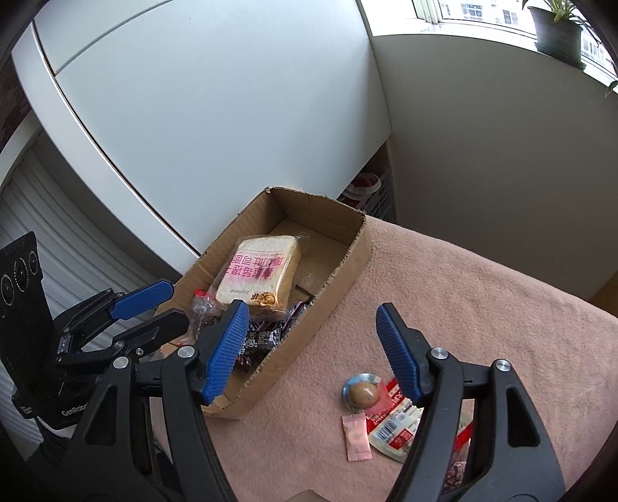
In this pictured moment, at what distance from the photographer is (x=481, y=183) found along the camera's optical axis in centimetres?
55.4

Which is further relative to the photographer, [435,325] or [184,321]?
[435,325]

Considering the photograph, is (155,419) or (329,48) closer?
(155,419)

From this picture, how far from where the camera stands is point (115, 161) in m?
0.201

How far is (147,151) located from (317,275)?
0.878 ft

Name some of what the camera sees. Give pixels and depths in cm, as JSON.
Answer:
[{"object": "cardboard box", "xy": [340, 278], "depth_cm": 22.5}, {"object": "packed egg", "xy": [363, 394], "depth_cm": 17.8}, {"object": "red-and-white packet", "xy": [398, 421], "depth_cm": 15.7}, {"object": "pink sachet", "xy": [357, 438], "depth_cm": 15.9}, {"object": "pink cloth", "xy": [464, 309], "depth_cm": 20.0}]

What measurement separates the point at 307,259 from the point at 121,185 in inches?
10.20

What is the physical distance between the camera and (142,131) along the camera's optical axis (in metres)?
0.215

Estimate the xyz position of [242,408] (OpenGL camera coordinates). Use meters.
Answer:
(-0.067, -0.164, -0.190)

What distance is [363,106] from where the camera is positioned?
0.513 meters

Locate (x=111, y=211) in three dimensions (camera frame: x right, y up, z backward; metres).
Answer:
(-0.242, 0.040, -0.212)

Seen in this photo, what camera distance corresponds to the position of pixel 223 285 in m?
0.253

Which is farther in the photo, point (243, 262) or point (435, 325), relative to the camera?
point (243, 262)

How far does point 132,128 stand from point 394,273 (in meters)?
0.359

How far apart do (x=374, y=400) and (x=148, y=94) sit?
1.361ft

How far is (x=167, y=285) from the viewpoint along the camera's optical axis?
0.167 metres

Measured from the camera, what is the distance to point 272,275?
0.250m

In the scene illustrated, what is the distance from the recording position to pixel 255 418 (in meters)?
0.201
